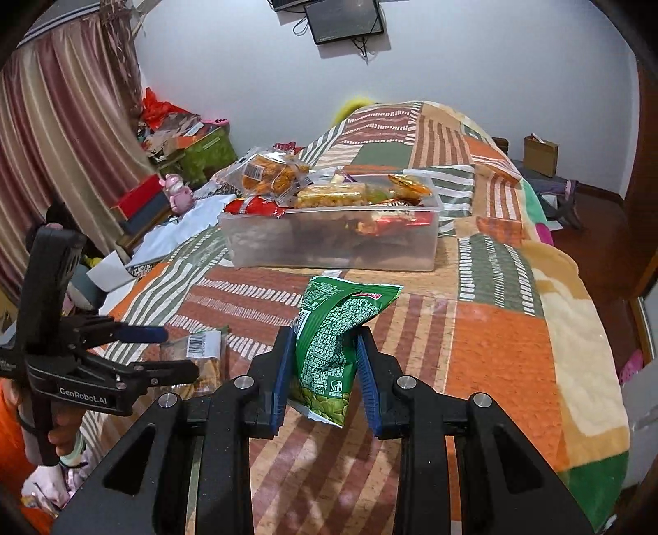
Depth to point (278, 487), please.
The camera is 119 millimeters from point (278, 487).
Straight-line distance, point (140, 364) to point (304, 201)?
Roughly 219 millimeters in a straight line.
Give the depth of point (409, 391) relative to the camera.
Roughly 70 millimeters.
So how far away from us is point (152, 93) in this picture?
About 1391 millimeters from the camera.
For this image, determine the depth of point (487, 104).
It's 986 millimeters away.
